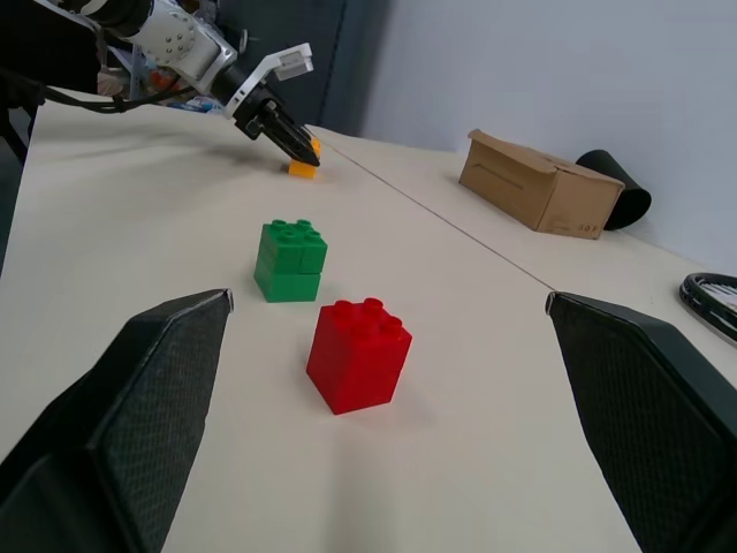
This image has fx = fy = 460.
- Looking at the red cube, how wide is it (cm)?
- 4.3 cm
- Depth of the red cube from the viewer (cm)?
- 18.9 cm
